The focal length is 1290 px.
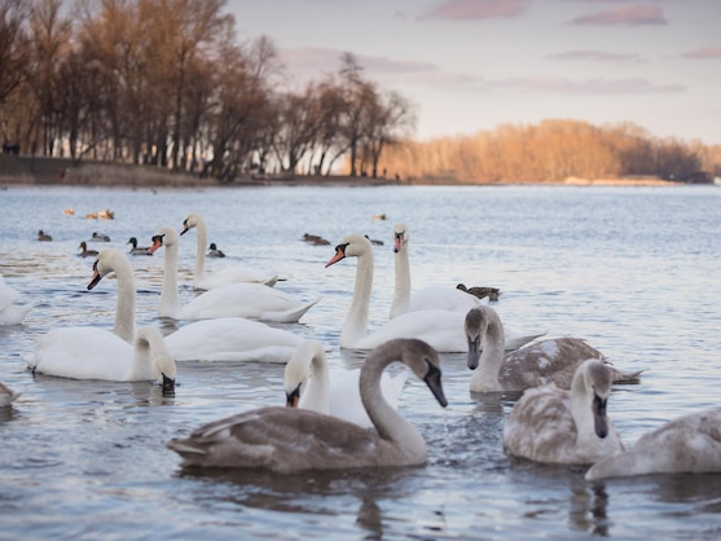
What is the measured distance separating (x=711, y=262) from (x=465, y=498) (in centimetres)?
2037

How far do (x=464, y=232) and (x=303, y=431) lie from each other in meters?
33.1

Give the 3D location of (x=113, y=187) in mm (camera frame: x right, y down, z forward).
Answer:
(-14781, -4992, 76928)

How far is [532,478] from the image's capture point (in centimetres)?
722

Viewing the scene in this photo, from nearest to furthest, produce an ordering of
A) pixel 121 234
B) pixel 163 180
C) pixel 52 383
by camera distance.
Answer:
pixel 52 383, pixel 121 234, pixel 163 180

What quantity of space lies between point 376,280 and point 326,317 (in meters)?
5.76

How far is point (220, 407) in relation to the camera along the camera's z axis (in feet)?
30.3

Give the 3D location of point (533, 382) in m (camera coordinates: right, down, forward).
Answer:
(1.36, 0.88, 10.10)

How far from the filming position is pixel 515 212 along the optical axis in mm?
60787

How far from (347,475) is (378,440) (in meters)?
0.26

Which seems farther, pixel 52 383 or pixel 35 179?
pixel 35 179

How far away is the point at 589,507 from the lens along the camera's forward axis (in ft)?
21.6

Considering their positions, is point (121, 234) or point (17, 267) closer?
point (17, 267)

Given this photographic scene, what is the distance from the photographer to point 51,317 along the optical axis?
1471 centimetres

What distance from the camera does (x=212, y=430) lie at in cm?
713

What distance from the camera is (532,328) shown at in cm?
1495

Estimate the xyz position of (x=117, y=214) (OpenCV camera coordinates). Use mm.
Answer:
(-8930, -2066, 47219)

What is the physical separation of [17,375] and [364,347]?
3.18 m

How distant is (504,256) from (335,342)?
1536 centimetres

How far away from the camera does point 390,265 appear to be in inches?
972

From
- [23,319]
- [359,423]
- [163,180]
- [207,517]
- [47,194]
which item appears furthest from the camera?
[163,180]

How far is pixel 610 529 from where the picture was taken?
20.4ft

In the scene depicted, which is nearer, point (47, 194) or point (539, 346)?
point (539, 346)
